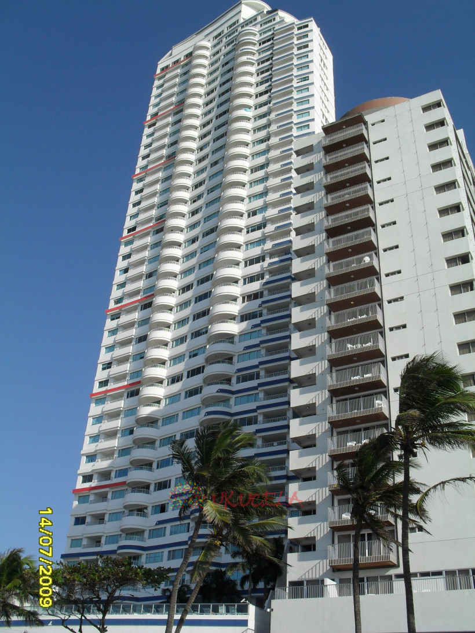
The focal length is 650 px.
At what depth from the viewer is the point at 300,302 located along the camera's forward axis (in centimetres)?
6094

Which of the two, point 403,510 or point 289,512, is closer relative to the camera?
point 403,510

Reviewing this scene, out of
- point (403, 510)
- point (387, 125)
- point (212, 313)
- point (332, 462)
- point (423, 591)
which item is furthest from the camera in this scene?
point (212, 313)

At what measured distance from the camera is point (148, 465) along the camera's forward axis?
74688 millimetres

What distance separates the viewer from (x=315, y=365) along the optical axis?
176ft

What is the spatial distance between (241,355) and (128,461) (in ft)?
62.6

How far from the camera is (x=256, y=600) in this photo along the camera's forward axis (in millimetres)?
54281

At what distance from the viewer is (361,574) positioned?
142 ft

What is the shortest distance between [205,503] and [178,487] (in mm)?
37179

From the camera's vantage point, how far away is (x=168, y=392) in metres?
78.4

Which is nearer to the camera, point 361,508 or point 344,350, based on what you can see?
point 361,508

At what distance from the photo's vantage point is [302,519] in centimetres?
4719

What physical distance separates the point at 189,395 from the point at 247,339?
31.9 ft

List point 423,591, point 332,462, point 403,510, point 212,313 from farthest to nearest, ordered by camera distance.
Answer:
point 212,313, point 332,462, point 423,591, point 403,510

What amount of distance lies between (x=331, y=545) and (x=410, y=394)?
62.7 feet

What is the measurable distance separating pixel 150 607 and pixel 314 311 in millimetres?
26780

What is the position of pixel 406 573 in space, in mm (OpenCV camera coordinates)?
(7374, 11193, 28375)

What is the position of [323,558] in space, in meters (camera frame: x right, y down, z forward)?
(5.88, 16.55, 44.56)

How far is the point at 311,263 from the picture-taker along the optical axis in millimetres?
59594

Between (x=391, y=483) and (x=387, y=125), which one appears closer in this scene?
(x=391, y=483)

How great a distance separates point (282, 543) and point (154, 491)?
2538 centimetres

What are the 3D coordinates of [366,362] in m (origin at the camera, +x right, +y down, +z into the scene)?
(10.28, 3.68, 51.75)

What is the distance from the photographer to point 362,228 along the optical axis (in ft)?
193
